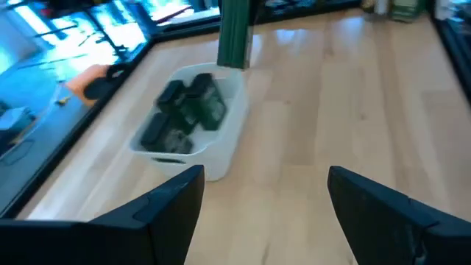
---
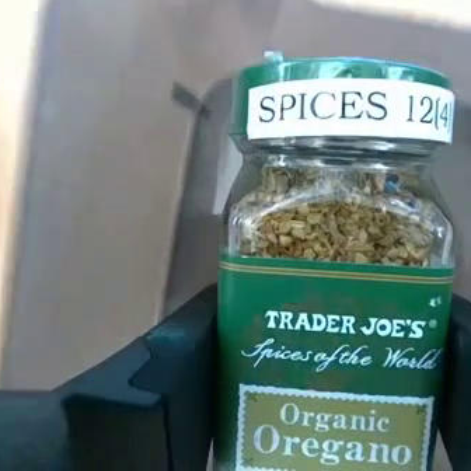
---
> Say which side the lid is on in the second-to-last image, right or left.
left
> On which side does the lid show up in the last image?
right
